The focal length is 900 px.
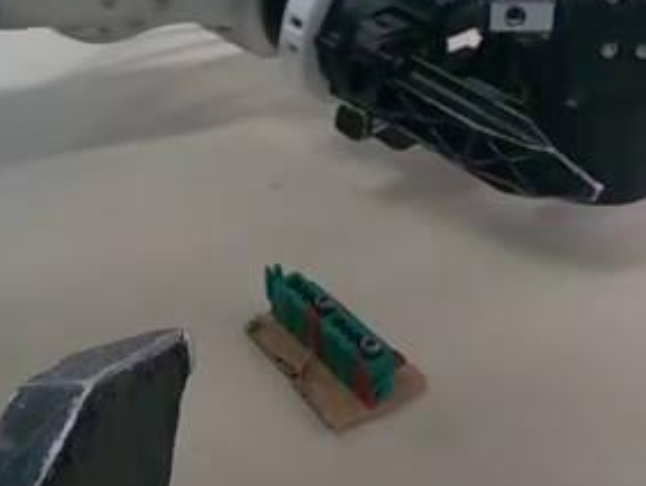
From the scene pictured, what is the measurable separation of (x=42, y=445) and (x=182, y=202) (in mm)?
247

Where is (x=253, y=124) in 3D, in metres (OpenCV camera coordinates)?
(-0.026, -0.046, 0.360)

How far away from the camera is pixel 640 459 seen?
217 mm

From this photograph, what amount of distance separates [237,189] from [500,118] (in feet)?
0.332

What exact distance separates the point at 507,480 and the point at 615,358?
56 mm

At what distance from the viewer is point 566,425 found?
226 millimetres

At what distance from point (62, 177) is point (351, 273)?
4.56 inches

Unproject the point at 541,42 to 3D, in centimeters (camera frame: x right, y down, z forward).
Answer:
(6.5, -5.9, 26.1)

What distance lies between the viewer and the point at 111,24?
32.7 cm

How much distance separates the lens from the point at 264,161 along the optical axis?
33.7 centimetres

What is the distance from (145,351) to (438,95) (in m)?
0.194

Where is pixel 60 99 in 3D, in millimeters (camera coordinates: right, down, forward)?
(-104, -58, 378)

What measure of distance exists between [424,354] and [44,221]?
0.138 m

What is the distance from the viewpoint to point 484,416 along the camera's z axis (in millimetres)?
230

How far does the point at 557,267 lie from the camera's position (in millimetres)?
281

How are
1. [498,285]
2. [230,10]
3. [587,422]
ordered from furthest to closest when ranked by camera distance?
1. [230,10]
2. [498,285]
3. [587,422]

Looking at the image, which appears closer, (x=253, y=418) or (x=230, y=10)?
(x=253, y=418)

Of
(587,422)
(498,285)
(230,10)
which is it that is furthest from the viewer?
(230,10)

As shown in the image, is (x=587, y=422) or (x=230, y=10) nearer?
(x=587, y=422)

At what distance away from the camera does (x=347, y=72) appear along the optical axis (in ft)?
0.953

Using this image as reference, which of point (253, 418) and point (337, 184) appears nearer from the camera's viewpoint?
point (253, 418)

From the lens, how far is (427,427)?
0.228 metres

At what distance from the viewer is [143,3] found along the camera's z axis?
32.4 centimetres
